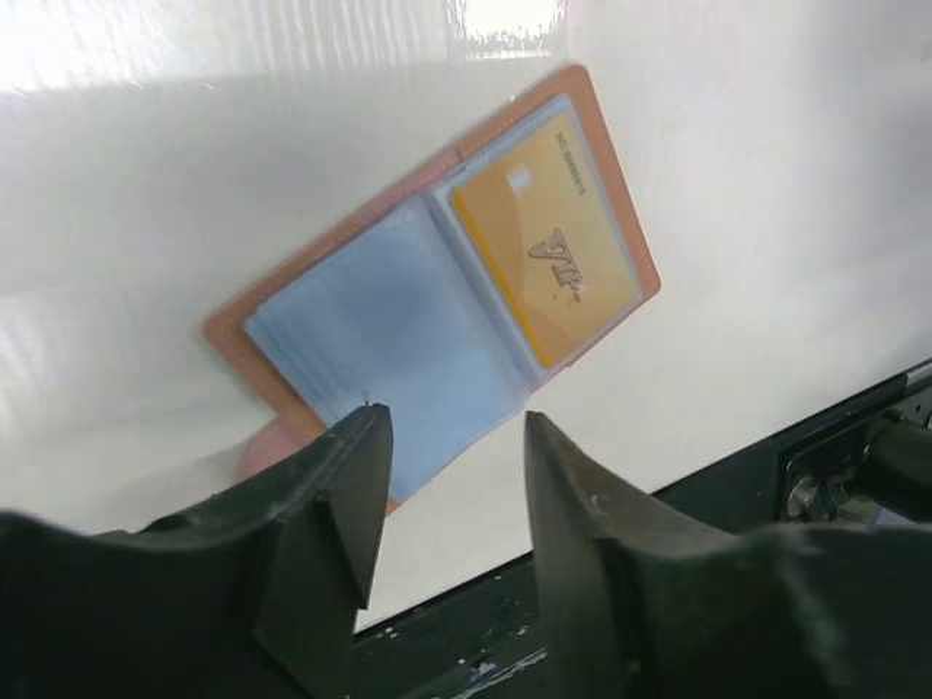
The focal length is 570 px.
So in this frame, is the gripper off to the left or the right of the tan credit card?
left
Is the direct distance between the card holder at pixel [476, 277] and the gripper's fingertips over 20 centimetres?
no
